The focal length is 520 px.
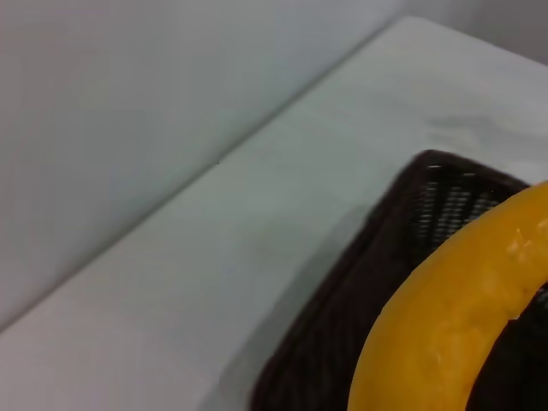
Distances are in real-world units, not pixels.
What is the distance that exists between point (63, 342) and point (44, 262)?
72mm

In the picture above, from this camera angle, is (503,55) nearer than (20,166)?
No

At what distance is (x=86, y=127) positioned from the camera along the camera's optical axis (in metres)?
0.413

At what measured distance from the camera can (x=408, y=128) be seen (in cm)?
64.7

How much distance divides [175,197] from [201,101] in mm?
105

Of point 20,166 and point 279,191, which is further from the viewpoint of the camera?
point 279,191

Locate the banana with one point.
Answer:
[445, 325]

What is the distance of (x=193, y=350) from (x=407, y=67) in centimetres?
51.0

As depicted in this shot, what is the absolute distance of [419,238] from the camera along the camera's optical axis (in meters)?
0.480

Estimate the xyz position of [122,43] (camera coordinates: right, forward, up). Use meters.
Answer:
(-0.110, 0.399, 0.125)

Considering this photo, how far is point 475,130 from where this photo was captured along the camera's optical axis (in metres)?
0.651

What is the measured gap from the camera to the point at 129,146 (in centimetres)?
46.6

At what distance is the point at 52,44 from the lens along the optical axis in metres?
0.352

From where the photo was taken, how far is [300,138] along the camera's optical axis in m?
0.622

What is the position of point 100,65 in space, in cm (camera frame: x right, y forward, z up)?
(-12.5, 39.3, 10.6)

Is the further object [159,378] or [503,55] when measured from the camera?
[503,55]

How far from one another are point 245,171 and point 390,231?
0.695 feet

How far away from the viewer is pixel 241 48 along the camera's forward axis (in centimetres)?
52.3
